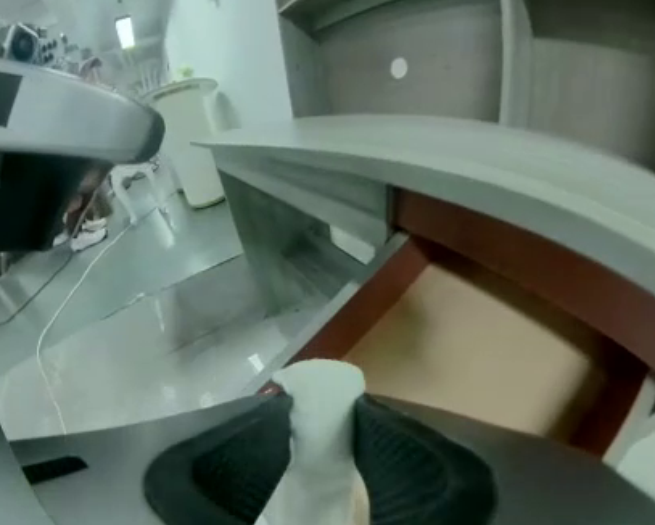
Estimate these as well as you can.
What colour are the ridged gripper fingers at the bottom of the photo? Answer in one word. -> Black
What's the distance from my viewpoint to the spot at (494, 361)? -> The spot at (494, 361) sits 0.155 m from the camera.
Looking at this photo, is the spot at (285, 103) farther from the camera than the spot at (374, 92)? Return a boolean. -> true
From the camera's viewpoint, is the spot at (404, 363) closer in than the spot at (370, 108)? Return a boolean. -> true
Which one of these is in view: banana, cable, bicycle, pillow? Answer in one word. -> Cable
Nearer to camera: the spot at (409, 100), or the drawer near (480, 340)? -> In the comparison between the spot at (409, 100) and the drawer near (480, 340), the closer to the camera is the drawer near (480, 340).
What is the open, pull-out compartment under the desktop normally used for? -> It is normally used for storing small items.
